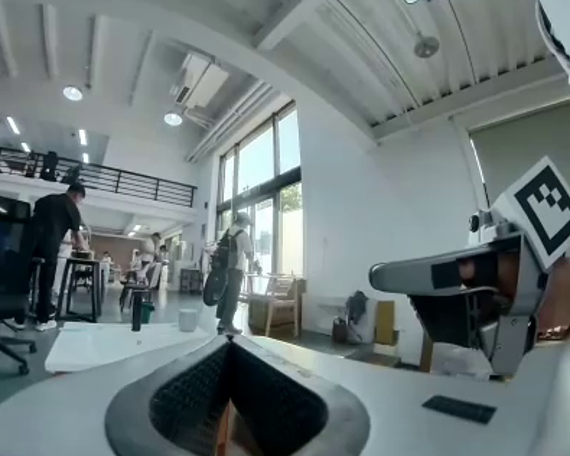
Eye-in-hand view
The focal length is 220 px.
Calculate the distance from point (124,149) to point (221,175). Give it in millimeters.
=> approximately 3425 mm
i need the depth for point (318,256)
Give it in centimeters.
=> approximately 348.2 cm
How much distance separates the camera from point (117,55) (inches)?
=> approximately 154.6 in
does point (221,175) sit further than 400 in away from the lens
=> no
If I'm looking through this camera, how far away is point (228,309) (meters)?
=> approximately 2.541 m
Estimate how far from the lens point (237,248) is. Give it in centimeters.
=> approximately 273.1 cm
